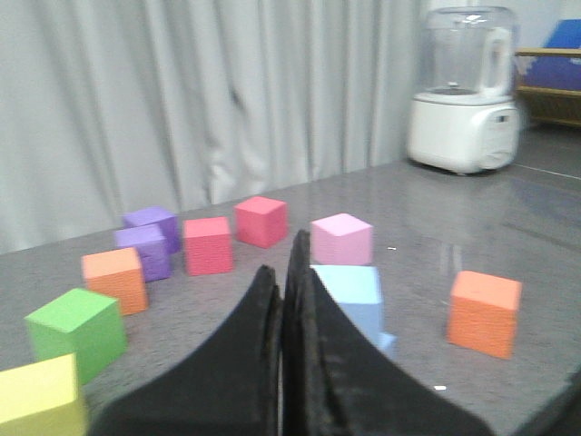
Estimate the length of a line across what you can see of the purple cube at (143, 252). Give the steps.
Physical span ≈ 7.6 cm
Opposite edges: (138, 227), (149, 281)
Span in pixels = √((149 - 138)² + (281 - 227)²) = 55 px
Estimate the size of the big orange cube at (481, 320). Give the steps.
Physical span ≈ 8.2 cm
Opposite edges: (476, 350), (490, 275)
Span in pixels = √((490 - 476)² + (350 - 275)²) = 76 px
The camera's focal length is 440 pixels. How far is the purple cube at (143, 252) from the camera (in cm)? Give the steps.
Distance = focal length × physical span / span in pixels = 440 × 7.6 / 55 = 60.8 cm
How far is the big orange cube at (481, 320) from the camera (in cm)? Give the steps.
Distance = focal length × physical span / span in pixels = 440 × 8.2 / 76 = 47.5 cm
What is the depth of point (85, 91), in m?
0.714
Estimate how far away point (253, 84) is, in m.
0.867
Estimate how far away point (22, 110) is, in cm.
66.6
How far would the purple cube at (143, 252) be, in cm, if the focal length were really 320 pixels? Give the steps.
Distance = focal length × physical span / span in pixels = 320 × 7.6 / 55 = 44.2 cm
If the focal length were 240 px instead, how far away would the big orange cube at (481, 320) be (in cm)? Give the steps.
Distance = focal length × physical span / span in pixels = 240 × 8.2 / 76 = 25.9 cm
